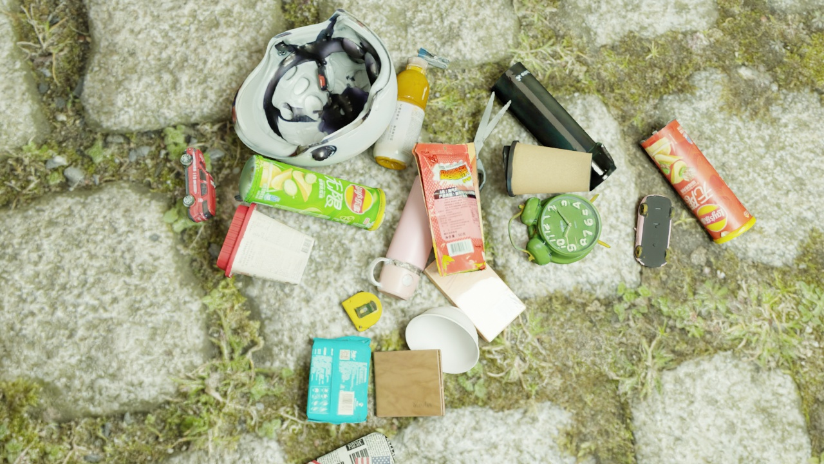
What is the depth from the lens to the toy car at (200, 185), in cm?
95.2
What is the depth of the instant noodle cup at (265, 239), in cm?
91.4
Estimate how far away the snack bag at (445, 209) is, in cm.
91.1
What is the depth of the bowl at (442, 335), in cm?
91.8
